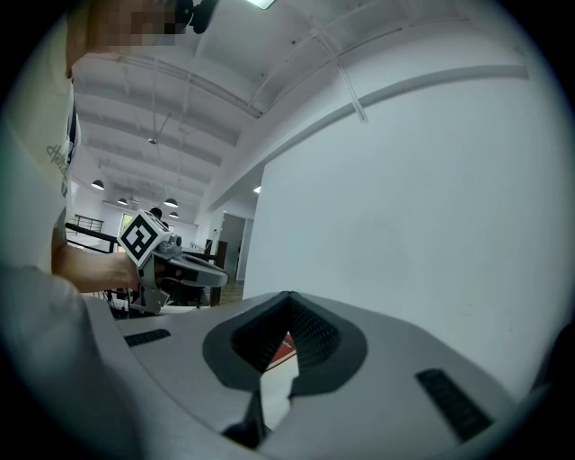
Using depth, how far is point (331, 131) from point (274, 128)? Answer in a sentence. In the real scene, point (331, 131) and point (274, 128) are separated by 873mm, point to point.
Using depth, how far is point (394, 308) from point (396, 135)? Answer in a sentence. In the real scene, point (394, 308) and point (396, 135) are separated by 719mm, point to point.
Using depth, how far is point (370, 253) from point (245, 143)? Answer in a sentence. In the real scene, point (370, 253) and point (245, 143) are separated by 2455mm, point to point.
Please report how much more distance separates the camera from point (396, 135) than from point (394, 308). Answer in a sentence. Along the optical axis, point (396, 135) is offset behind point (394, 308) by 94mm.
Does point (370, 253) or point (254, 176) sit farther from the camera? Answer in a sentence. Between point (254, 176) and point (370, 253), the one that lies farther from the camera is point (254, 176).
